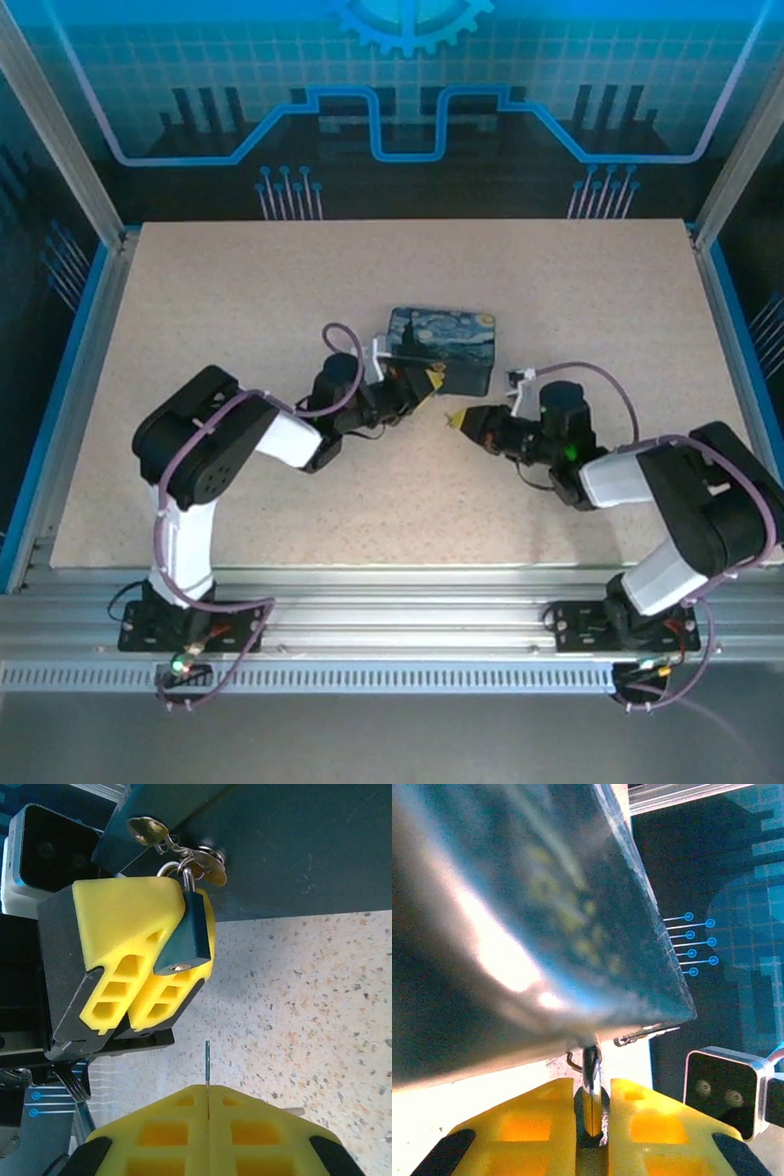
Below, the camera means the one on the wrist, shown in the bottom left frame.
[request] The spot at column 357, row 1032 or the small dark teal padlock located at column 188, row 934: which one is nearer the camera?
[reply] It's the small dark teal padlock located at column 188, row 934.
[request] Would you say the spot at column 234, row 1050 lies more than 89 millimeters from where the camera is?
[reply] Yes.
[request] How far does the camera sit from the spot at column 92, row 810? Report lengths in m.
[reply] Depth: 0.738 meters.
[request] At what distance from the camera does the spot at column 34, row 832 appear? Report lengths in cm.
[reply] It's roughly 15.7 centimeters from the lens.
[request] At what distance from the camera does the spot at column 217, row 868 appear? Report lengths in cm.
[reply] The spot at column 217, row 868 sits about 11.8 centimeters away.
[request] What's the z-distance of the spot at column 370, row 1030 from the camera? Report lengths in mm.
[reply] Close to 126 millimeters.
